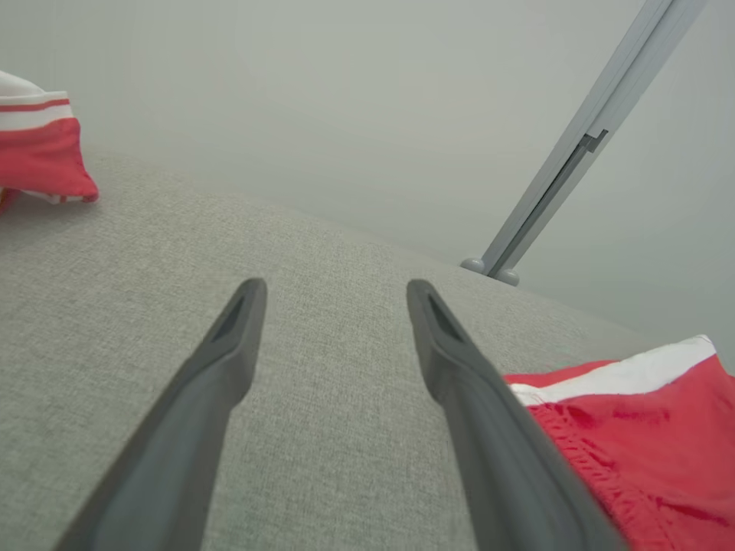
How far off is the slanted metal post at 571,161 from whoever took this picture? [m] about 0.591m
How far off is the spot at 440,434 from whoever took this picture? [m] about 0.199m
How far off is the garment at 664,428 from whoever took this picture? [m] about 0.252m
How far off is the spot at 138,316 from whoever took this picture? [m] about 0.194m
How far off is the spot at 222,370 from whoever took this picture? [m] about 0.075m
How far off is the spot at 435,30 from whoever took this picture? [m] about 0.500m
